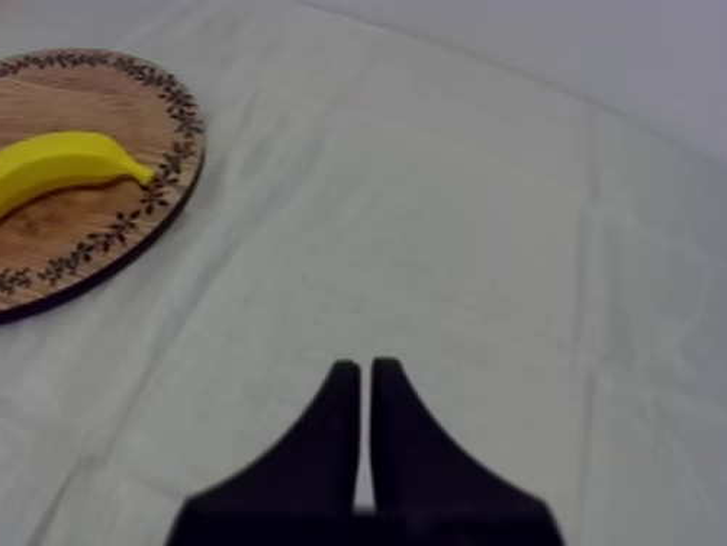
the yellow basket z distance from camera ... Not found.
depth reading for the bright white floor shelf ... Not in this picture.
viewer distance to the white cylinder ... Not in the image.
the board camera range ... 15.5 in.
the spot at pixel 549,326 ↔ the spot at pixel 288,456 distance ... 12.3 in.
